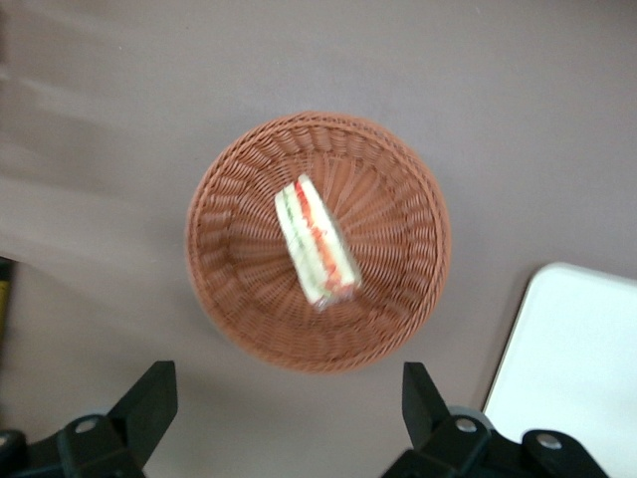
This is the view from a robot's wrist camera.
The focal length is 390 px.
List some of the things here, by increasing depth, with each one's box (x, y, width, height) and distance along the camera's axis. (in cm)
wrapped sandwich: [275, 174, 86, 136], 35.9 cm
brown wicker basket: [186, 112, 265, 260], 45.9 cm
black and yellow object: [0, 257, 14, 84], 48.0 cm
white plastic board: [485, 263, 152, 215], 49.9 cm

